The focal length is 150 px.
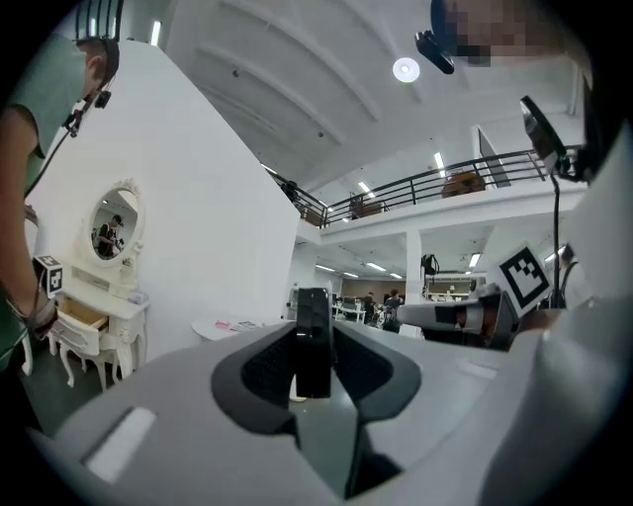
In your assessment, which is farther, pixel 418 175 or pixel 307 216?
pixel 307 216

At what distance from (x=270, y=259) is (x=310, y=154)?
5.589 metres

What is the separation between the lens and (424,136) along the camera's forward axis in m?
2.911

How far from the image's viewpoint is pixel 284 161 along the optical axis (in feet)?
19.314

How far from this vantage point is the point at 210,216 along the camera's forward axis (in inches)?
46.11

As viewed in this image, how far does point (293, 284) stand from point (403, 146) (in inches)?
214.24

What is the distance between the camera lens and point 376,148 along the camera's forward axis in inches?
151.22

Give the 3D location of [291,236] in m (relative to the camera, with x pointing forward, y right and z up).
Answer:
(1.778, -0.299, 0.199)

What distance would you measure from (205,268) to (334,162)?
5.453 m

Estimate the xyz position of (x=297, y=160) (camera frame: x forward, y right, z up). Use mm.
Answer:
(5767, -806, 3969)

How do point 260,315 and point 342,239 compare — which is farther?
point 342,239

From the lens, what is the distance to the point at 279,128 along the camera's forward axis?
438.0cm

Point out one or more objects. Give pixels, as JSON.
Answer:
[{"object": "upright dark slim case", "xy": [314, 340]}]

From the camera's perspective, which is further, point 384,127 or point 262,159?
point 262,159

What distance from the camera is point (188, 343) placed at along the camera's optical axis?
92.7 cm

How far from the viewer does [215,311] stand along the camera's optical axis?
1133 mm

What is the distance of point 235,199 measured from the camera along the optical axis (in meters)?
1.340

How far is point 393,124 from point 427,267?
4.421m
